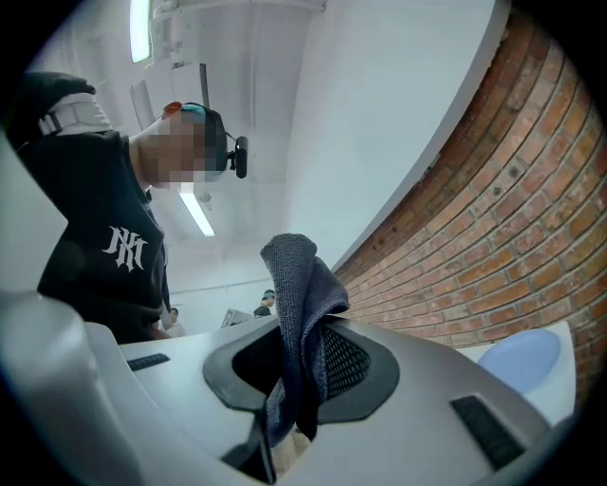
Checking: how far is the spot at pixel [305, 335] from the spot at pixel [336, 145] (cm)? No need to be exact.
About 101cm.
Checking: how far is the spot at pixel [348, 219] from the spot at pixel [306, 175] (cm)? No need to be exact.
About 79cm.
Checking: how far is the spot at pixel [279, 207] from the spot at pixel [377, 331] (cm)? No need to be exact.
About 276cm.
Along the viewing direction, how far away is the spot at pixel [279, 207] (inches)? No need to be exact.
About 105in.
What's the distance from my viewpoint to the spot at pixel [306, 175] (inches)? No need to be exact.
About 53in.
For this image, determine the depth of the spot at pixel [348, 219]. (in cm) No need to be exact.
About 82cm.
